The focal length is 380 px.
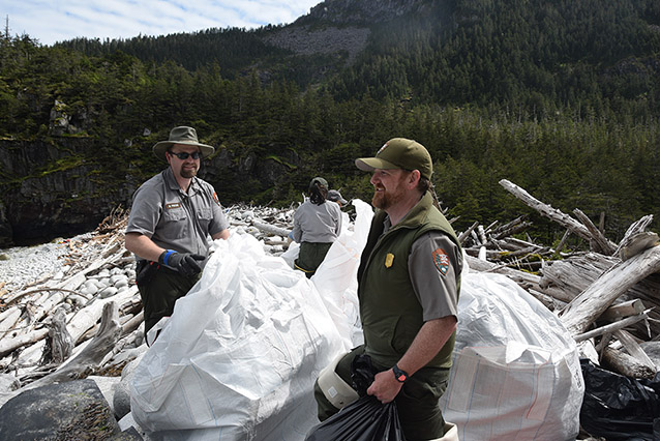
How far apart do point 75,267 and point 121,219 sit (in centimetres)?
485

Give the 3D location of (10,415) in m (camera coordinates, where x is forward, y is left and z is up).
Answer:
(1.87, 1.56, -0.95)

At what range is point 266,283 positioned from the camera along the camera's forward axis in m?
2.35

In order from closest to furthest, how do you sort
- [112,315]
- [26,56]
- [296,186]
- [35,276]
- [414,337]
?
[414,337] < [112,315] < [35,276] < [296,186] < [26,56]

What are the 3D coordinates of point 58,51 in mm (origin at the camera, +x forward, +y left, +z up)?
(50969, 36160, 22523)

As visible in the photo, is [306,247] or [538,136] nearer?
[306,247]

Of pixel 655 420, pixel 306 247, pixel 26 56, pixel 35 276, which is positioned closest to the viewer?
pixel 655 420

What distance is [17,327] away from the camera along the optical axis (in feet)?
15.9

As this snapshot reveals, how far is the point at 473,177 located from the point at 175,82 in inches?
1817

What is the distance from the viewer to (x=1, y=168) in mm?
36719

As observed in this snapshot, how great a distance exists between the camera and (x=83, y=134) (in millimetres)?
40562

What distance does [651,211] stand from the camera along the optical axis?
25.0 m

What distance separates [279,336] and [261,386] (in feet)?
0.91

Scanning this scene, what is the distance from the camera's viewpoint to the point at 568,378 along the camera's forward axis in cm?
204

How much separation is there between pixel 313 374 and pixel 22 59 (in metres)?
65.1

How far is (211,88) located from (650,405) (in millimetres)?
50637

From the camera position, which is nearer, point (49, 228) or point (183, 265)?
point (183, 265)

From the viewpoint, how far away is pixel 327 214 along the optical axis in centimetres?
515

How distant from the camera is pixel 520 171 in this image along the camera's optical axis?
23078 mm

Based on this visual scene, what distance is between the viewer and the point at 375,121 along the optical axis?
39188 mm

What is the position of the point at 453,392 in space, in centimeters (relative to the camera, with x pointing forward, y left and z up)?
(212, -69, -95)

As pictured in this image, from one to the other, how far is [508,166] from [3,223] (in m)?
41.8

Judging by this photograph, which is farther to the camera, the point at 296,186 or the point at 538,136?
the point at 538,136
